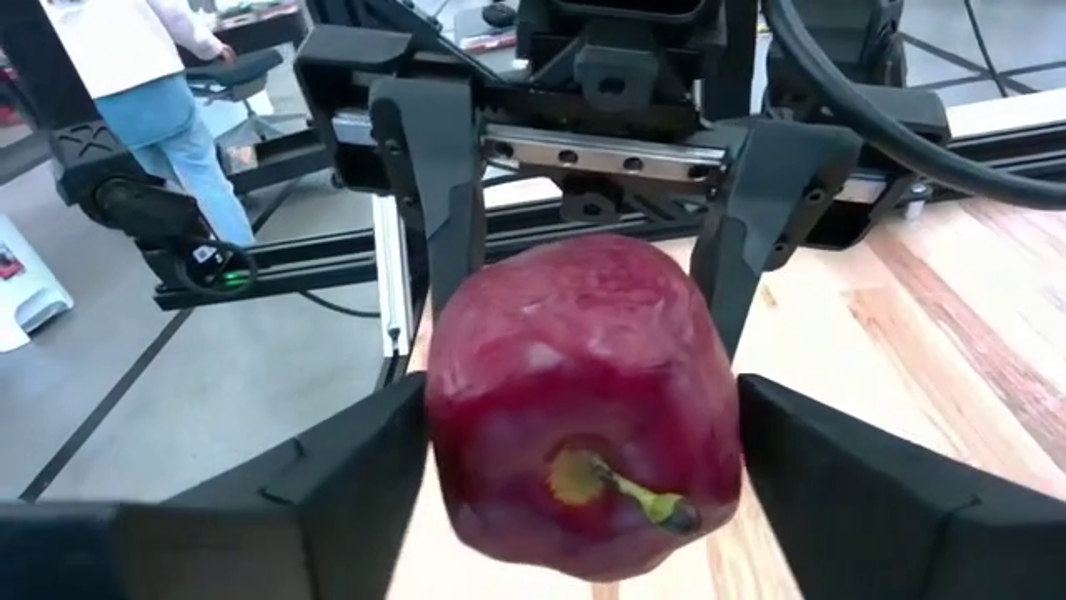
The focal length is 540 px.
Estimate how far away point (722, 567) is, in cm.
25.8
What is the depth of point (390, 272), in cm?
43.8
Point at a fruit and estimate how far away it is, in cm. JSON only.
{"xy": [580, 425], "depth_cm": 8.4}
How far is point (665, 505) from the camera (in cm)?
8.3
